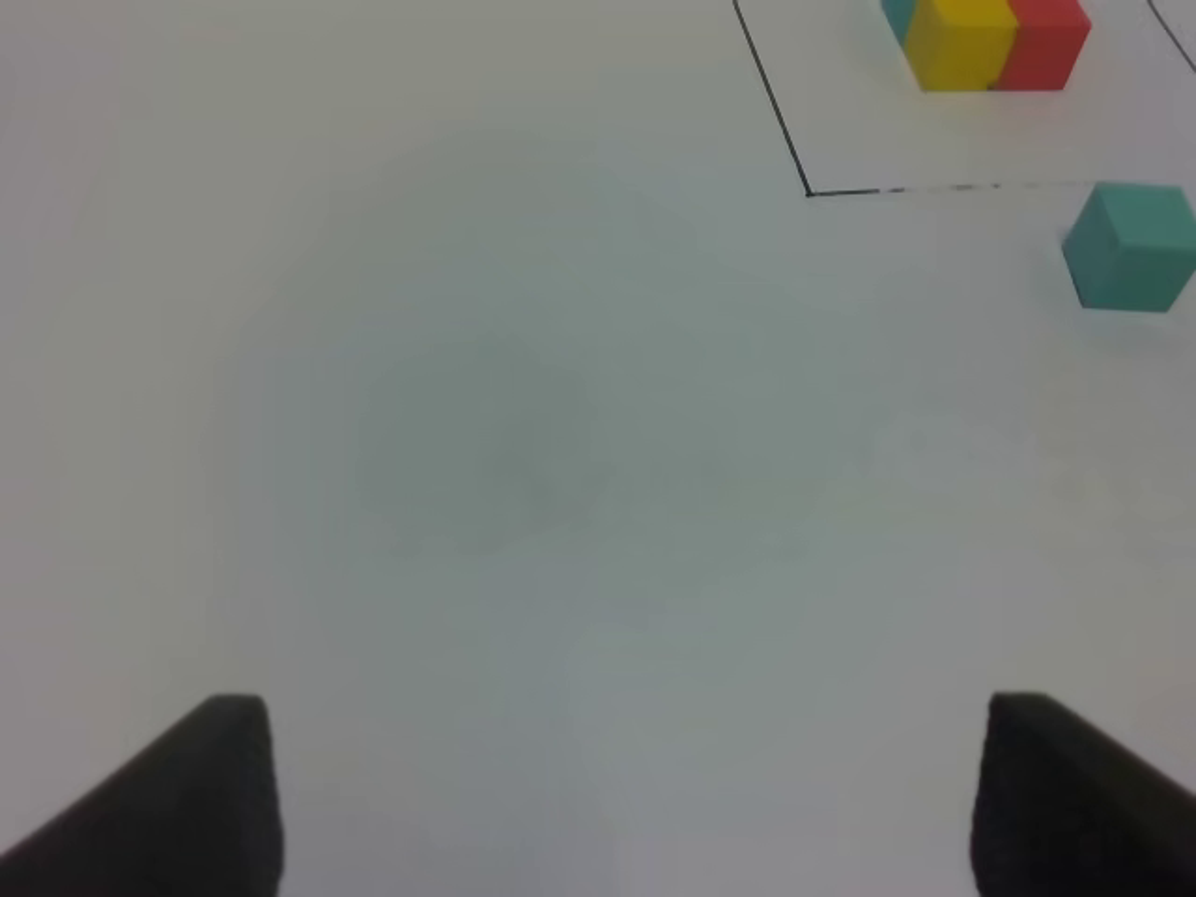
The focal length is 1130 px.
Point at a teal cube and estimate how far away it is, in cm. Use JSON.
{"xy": [1131, 242], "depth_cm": 46.3}
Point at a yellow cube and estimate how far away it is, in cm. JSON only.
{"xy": [961, 38], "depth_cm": 55.2}
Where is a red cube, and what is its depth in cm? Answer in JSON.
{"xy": [1053, 27], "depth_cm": 55.0}
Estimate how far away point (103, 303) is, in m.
0.455
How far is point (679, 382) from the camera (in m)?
0.450
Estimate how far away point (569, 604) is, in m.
0.387
